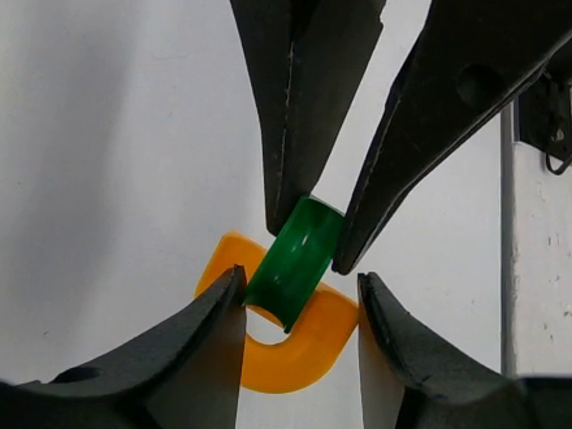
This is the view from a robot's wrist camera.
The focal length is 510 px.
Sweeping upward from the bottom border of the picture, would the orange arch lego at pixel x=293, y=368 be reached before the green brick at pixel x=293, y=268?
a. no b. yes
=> b
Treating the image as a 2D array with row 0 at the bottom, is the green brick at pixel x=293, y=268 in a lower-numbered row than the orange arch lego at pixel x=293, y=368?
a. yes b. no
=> b
